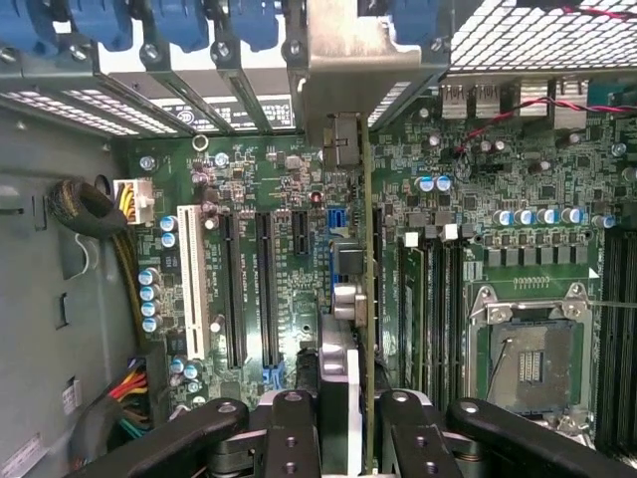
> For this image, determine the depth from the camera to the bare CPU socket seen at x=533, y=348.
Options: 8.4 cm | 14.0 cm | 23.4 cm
23.4 cm
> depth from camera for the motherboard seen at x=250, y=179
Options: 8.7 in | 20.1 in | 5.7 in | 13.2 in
8.7 in
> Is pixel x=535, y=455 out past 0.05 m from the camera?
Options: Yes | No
Yes
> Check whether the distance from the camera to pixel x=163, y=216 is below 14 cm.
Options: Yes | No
No
